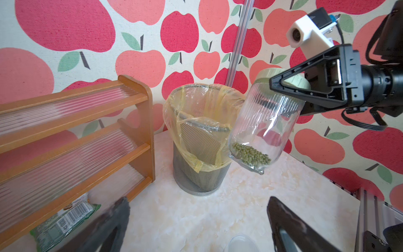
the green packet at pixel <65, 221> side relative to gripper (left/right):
Left
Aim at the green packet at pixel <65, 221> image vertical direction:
Down
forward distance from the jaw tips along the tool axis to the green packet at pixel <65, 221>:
126 mm
